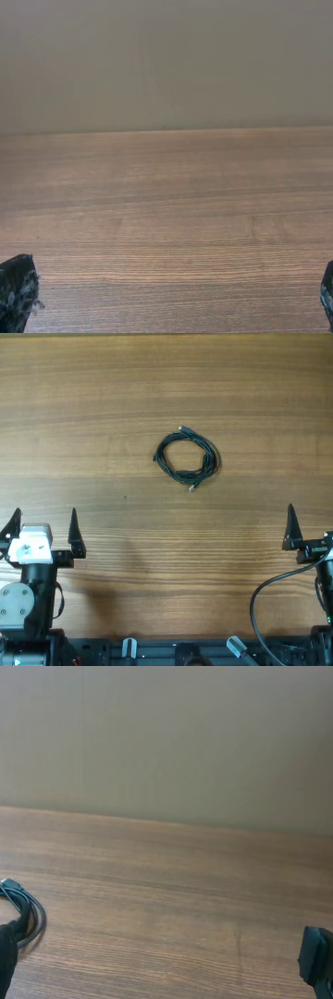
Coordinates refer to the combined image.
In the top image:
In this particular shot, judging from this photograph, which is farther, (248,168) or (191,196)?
(248,168)

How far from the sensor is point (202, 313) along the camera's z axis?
0.871 feet

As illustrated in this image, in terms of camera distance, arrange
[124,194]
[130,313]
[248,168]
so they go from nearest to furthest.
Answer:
[130,313]
[124,194]
[248,168]

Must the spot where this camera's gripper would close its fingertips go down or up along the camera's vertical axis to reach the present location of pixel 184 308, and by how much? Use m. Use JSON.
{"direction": "down", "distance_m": 0.095}

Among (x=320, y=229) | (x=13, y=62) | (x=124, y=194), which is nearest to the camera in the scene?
(x=320, y=229)

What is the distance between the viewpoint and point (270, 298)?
271mm

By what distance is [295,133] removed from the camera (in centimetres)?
57.8

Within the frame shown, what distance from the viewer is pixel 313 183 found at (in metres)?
0.427

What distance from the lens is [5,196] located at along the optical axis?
45.2 centimetres

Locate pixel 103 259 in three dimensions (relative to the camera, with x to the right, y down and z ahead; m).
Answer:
(-0.068, 0.101, 0.330)

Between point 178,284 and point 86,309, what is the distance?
89mm

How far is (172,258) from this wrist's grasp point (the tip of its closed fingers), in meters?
0.238

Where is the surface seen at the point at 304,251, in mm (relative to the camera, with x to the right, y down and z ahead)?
(151, 93, 318)

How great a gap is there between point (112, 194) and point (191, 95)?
27.6cm

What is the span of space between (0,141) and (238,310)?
0.570 metres

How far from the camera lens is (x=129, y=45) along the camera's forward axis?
560mm

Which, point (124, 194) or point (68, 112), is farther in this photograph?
point (68, 112)

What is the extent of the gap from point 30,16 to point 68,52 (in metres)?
0.084

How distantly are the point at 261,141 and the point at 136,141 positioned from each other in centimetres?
23.9

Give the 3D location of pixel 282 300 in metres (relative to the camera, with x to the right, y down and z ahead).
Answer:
(0.107, 0.124, 0.269)

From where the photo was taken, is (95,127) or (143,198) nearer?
(143,198)

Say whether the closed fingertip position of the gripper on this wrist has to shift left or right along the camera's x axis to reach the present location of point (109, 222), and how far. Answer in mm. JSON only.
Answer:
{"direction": "left", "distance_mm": 76}

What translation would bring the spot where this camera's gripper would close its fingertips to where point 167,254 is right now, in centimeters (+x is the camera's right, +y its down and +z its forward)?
(-0.4, 6.2, 23.6)

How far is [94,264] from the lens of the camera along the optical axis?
1.068 ft

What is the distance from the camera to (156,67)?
0.577 meters

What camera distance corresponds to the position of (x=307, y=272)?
0.294 metres

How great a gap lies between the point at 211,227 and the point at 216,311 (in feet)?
0.365
